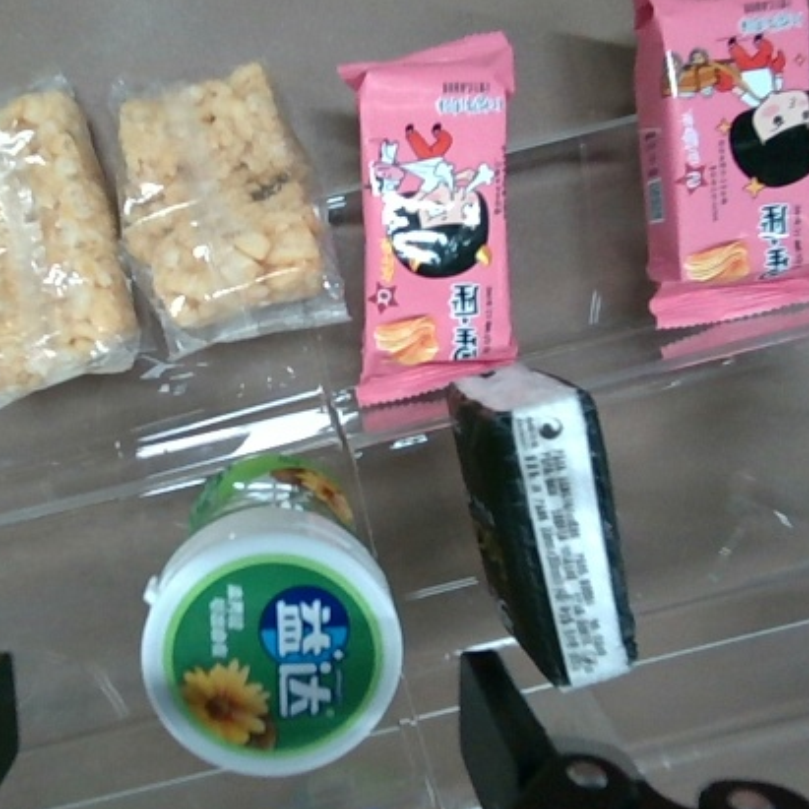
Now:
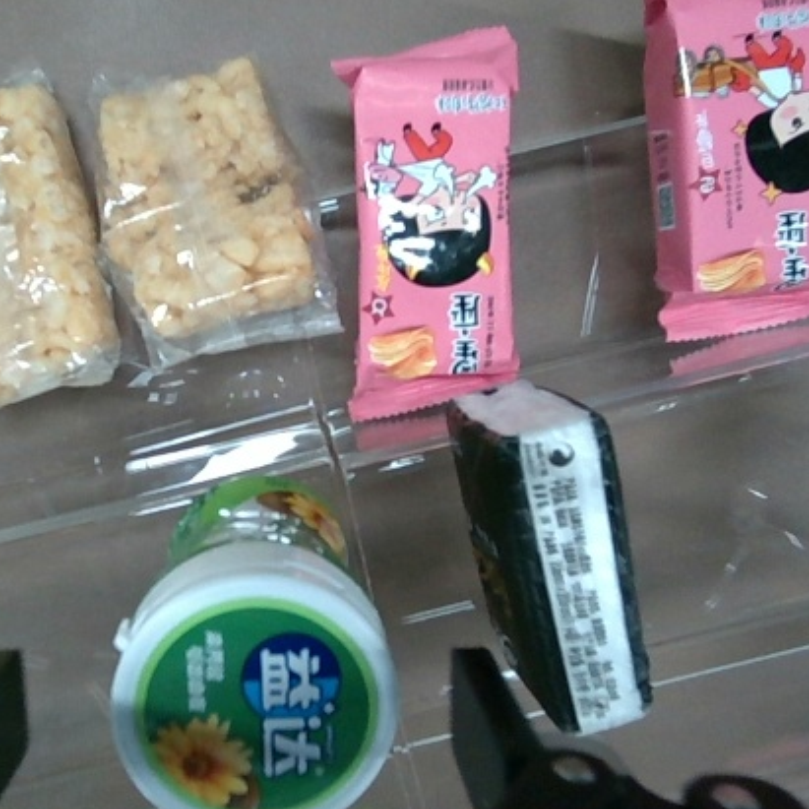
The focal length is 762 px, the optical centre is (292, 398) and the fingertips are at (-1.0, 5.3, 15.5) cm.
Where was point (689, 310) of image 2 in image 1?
[678, 298]
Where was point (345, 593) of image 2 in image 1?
[353, 552]
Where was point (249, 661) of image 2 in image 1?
[267, 611]
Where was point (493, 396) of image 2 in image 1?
[490, 378]
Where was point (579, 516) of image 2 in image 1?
[568, 485]
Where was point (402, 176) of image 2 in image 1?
[405, 173]
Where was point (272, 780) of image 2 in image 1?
[287, 720]
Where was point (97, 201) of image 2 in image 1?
[117, 200]
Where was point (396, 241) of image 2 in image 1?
[399, 234]
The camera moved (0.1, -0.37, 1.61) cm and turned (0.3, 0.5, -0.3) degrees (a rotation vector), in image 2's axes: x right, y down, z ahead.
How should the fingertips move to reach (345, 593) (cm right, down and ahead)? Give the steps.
Same point in image 1: (353, 552)
Lens distortion: small
With the camera's turn undone = (353, 552) rotated by (-0.3, -0.5, 0.3) degrees = (346, 556)
Disparity in y = 556 - 593 = -37 px
Pixels from centre = 556 - 398 = 158 px
Depth = (focal length * move down - pixels from centre * move ahead) / disparity = (762 * (-0.37) - 158 * 1.61) / (-37) = (-281.94 - 254.38) / (-37) = -536.32 / (-37) = 14.5 cm
Right of the camera = (x - centre x) * depth / focal length = (345 - 292) * 14.5 / 762 = 1.0 cm
Down from the camera = (y - centre y) * depth / focal length = (593 - 398) * 14.5 / 762 = 3.7 cm
Offset = (right, down, depth) - fingertips = (1.0, 3.7, 14.5) - (-1.0, 5.3, 15.5) = (2.0, -1.6, -1.0) cm
Would the fingertips close on that exact spot? maybe
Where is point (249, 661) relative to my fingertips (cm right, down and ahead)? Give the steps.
Same point in image 1: (267, 611)
Lens distortion: small
With the camera's turn undone = (267, 611) rotated by (-0.3, -0.5, 0.3) degrees = (259, 615)
Disparity in y = 615 - 661 = -46 px
Pixels from centre = 615 - 398 = 217 px
Depth = (focal length * move down - pixels from centre * move ahead) / disparity = (762 * (-0.37) - 217 * 1.61) / (-46) = (-281.94 - 349.37) / (-46) = -631.31 / (-46) = 13.7 cm
Right of the camera = (x - centre x) * depth / focal length = (249 - 292) * 13.7 / 762 = -0.8 cm
Down from the camera = (y - centre y) * depth / focal length = (661 - 398) * 13.7 / 762 = 4.7 cm
Offset = (right, down, depth) - fingertips = (-0.8, 4.7, 13.7) - (-1.0, 5.3, 15.5) = (0.2, -0.6, -1.8) cm
Would the fingertips close on that exact spot? yes
